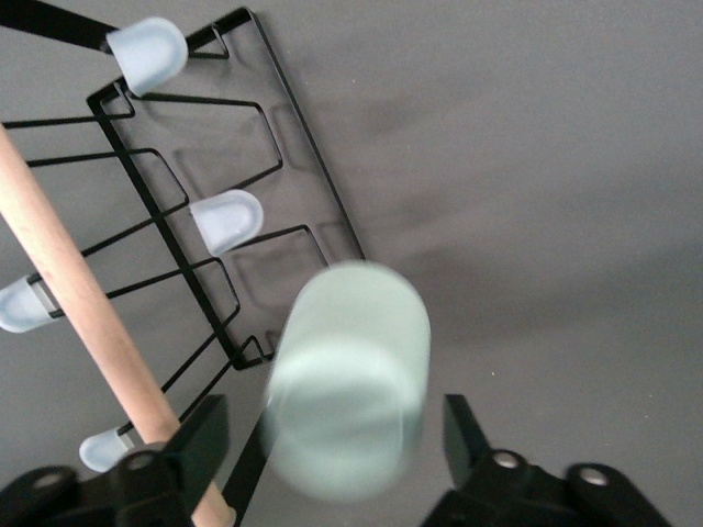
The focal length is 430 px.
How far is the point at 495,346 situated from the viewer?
1.073ft

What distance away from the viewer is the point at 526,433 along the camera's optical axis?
1.139 feet

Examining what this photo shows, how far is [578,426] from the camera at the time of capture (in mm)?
342

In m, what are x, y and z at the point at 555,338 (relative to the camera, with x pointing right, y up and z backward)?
(0.153, -0.056, -0.321)

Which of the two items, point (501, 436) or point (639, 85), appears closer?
point (639, 85)

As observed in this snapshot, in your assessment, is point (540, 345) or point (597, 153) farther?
point (540, 345)

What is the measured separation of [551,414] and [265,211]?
27.7 cm

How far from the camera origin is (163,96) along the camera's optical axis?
10.69 inches

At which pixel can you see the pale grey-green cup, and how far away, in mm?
[349, 373], 151 mm

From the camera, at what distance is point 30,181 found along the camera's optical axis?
13.3 centimetres

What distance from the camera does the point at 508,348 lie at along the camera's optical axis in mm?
327

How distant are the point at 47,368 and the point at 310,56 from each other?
0.338 meters

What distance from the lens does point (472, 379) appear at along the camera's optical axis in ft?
1.105

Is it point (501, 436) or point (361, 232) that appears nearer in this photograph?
point (361, 232)

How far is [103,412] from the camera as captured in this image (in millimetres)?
372

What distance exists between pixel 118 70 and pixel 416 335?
0.273 metres

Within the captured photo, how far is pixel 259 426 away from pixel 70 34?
200 millimetres

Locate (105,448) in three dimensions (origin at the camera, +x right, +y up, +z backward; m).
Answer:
(-0.107, -0.079, -0.181)
